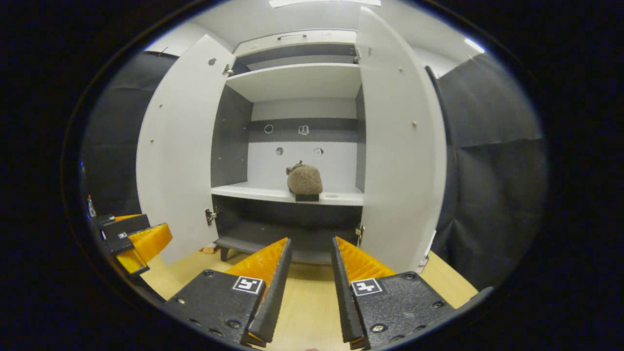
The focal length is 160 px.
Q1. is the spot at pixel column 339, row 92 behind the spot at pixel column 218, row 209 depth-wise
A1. Yes.

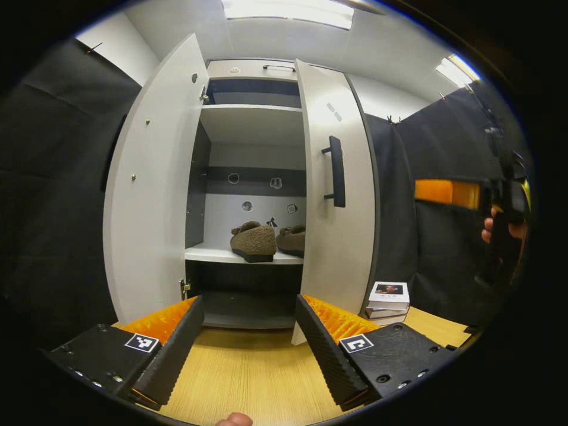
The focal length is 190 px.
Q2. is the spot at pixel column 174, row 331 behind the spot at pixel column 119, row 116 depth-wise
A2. No.

